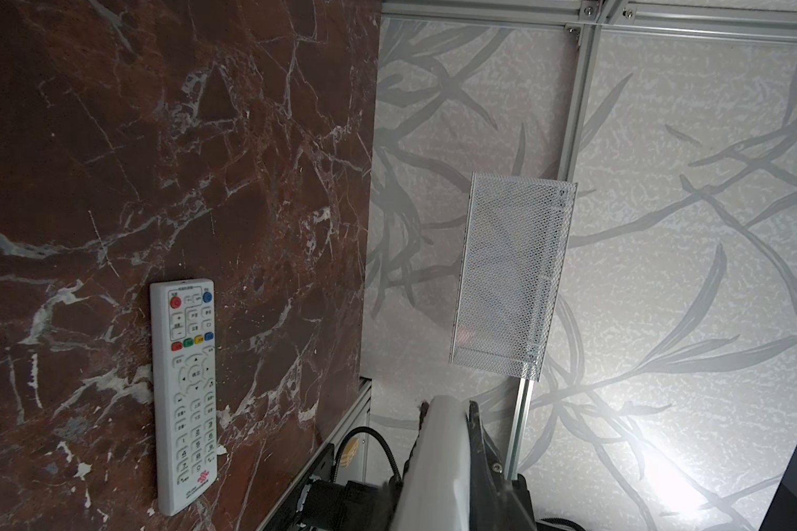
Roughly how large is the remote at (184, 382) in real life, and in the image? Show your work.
Actual size: about 18.2 cm
Edge pixels: (181, 281), (189, 503)
Size in the image = sqrt((189 - 181)^2 + (503 - 281)^2) = 222 px
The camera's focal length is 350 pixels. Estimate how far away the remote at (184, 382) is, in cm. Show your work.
Depth = focal length * actual size / size in the image = 350 * 18.2 / 222 = 28.7 cm
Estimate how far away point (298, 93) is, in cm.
40.7
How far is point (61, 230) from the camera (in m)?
0.20
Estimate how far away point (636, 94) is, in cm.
63.5
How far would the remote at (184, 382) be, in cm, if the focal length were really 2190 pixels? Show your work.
Depth = focal length * actual size / size in the image = 2190 * 18.2 / 222 = 179.5 cm
